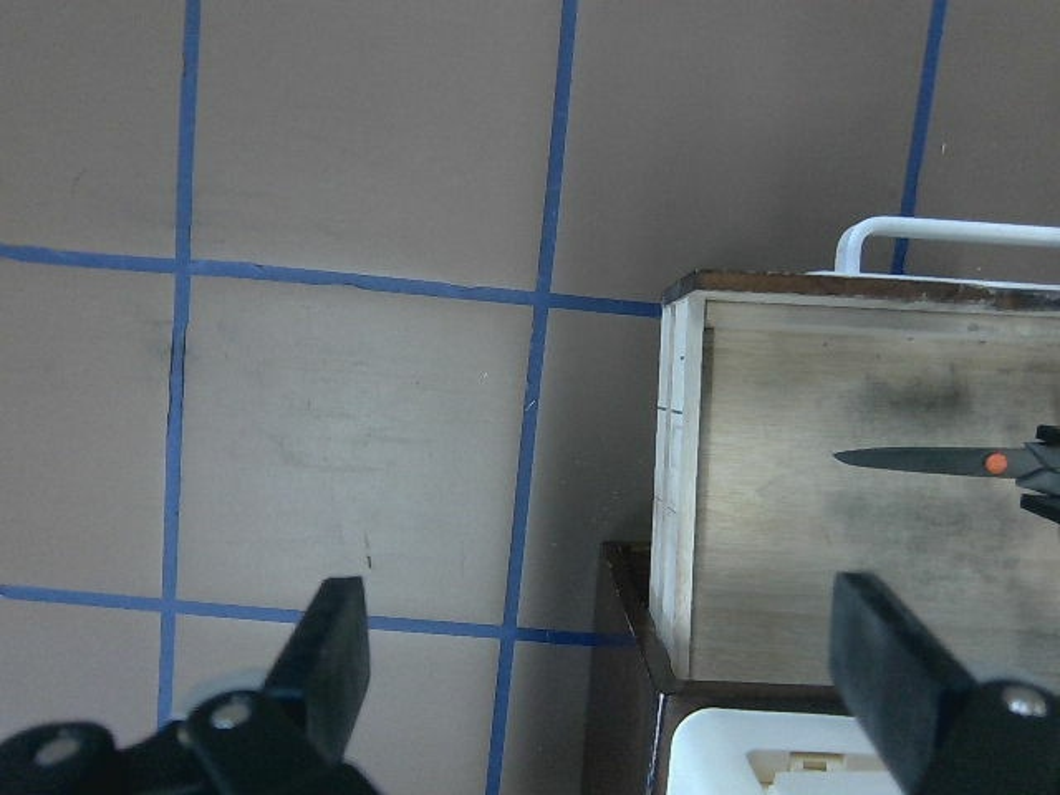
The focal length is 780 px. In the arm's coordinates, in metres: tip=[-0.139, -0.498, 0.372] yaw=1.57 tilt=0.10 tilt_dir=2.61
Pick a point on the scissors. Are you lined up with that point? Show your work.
Scissors: pixel (1032, 464)
Going straight down, the gripper lands at: (544, 388)
Offset right in the picture ≈ 0.231 m
Offset up in the picture ≈ -0.024 m
Picture right, in the arm's axes = (cos(yaw), sin(yaw)) = (cos(1.57), sin(1.57)) = (0.001, 1.000)
Picture up, in the arm's axes = (-sin(yaw), cos(yaw)) = (-1.000, 0.001)
Move = offset right · picture right + offset up · picture up = 0.231 · (0.001, 1.000) + (-0.024) · (-1.000, 0.001) = (0.024, 0.231) m
New position = tip + move = (-0.139, -0.498) + (0.024, 0.231) = (-0.115, -0.267) m
Length of the move = √(0.024² + 0.231²) = 0.232 m
Lined up (within 0.02 m)? 0.232 ≥ 0.02, so no
